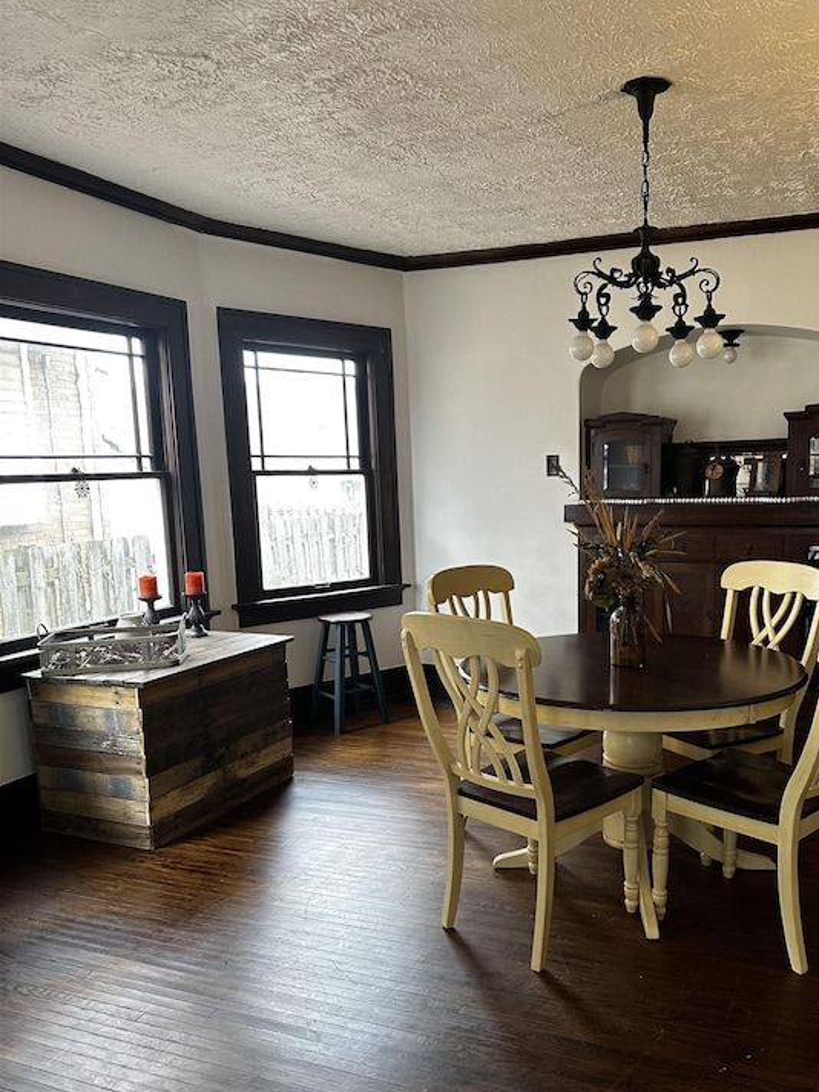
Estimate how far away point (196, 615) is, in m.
4.305
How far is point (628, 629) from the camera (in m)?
3.107
